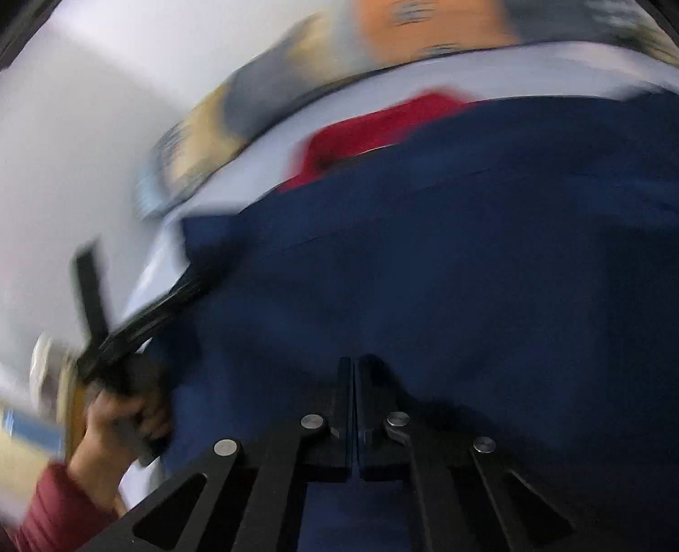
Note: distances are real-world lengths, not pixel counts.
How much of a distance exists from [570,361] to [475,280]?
0.058 metres

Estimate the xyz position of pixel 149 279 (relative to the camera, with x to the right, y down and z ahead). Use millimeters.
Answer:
(-521, 2, 624)

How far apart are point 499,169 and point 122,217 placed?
3.505ft

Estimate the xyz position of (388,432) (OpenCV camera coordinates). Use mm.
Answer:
(14, 45, 70)

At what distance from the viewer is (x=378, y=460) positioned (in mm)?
61

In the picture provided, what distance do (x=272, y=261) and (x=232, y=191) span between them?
0.305 m

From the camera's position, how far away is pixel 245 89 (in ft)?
1.202

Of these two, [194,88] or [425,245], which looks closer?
[425,245]

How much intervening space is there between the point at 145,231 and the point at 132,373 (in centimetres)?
85.8

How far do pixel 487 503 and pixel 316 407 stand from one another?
0.205 ft

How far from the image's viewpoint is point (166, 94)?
846 mm

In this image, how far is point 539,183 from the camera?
0.370 feet

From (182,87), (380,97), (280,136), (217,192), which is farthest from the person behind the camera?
(182,87)

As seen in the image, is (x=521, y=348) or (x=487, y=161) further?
(x=487, y=161)

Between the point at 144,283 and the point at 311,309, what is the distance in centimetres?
74.3

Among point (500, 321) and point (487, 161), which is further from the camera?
point (487, 161)

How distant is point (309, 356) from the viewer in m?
0.148

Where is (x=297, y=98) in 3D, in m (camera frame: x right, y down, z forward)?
(-0.069, -0.281, 0.367)

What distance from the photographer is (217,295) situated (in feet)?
0.664

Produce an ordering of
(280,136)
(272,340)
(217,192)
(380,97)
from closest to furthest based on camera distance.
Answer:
1. (272,340)
2. (380,97)
3. (280,136)
4. (217,192)

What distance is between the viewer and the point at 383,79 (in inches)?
11.84

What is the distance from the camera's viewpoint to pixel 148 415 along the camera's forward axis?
0.183m

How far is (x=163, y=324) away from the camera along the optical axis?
18.3 centimetres
